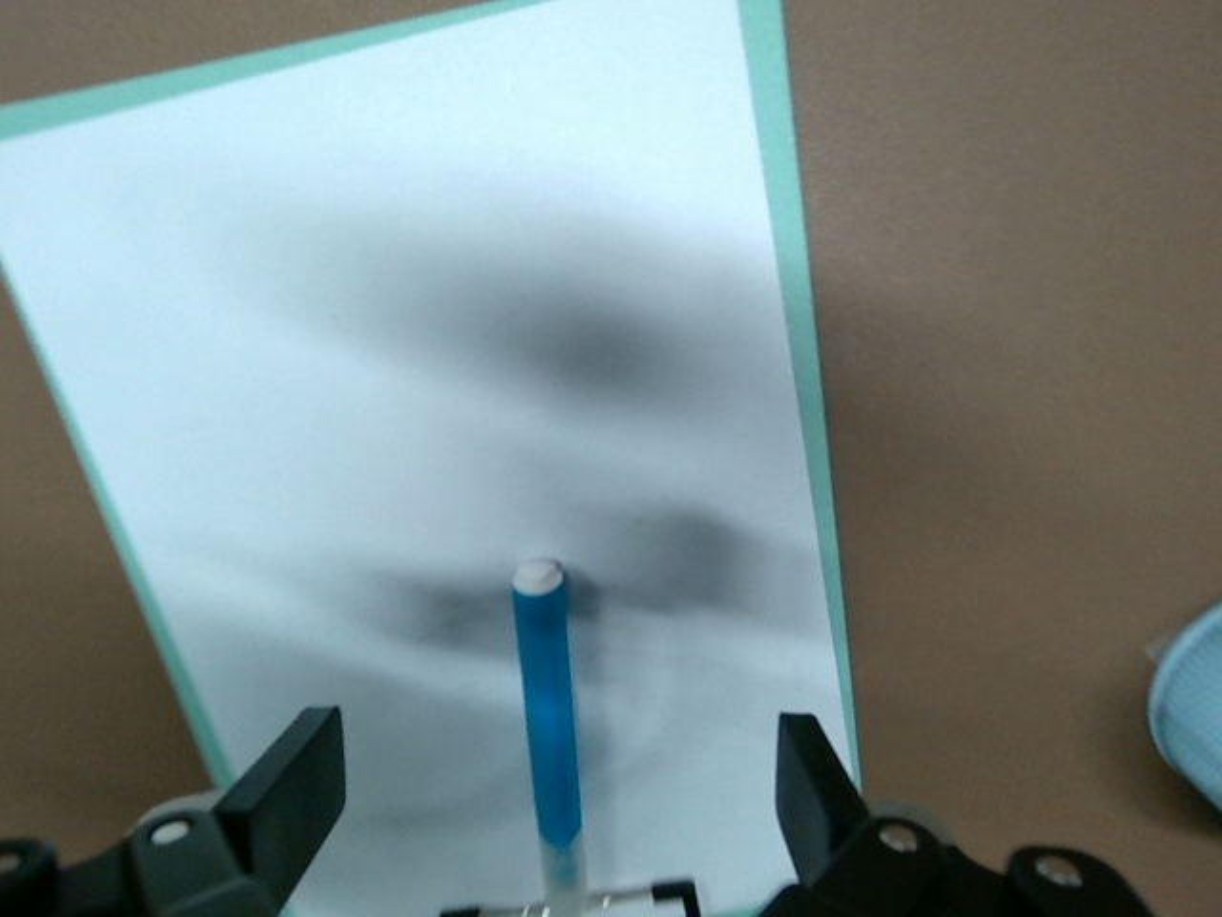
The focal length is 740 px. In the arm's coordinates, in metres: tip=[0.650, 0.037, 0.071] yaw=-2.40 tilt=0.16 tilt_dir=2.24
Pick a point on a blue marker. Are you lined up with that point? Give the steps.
Blue marker: pixel (545, 707)
Where the gripper would land: (581, 589)
Gap right in the picture ≈ -0.011 m
Gap up in the picture ≈ -0.034 m
Picture right, in the arm's axes = (cos(yaw), sin(yaw)) = (cos(-2.40), sin(-2.40)) = (-0.737, -0.675)
Picture up, in the arm's axes = (-sin(yaw), cos(yaw)) = (0.675, -0.737)
Move = gap right × picture right + gap up × picture up = -0.011 × (-0.737, -0.675) + (-0.034) × (0.675, -0.737) = (-0.015, 0.032) m
Goal = tip + move = (0.650, 0.037) + (-0.015, 0.032) = (0.635, 0.069) m
Length of the move = √((-0.015)² + 0.032²) = 0.035 m
Lined up (within 0.02 m)? 0.035 ≥ 0.02, so no
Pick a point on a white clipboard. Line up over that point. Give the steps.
White clipboard: pixel (419, 381)
Where the gripper would land: (581, 589)
Gap right in the picture ≈ -0.046 m
Gap up in the picture ≈ 0.067 m
Picture right, in the arm's axes = (cos(yaw), sin(yaw)) = (cos(-2.40), sin(-2.40)) = (-0.737, -0.675)
Picture up, in the arm's axes = (-sin(yaw), cos(yaw)) = (0.675, -0.737)
Move = gap right × picture right + gap up × picture up = -0.046 × (-0.737, -0.675) + 0.067 × (0.675, -0.737) = (0.079, -0.018) m
Goal = tip + move = (0.650, 0.037) + (0.079, -0.018) = (0.729, 0.019) m
Length of the move = √(0.079² + (-0.018)²) = 0.081 m
Lined up to begin with (within 0.02 m)? 0.081 ≥ 0.02, so no
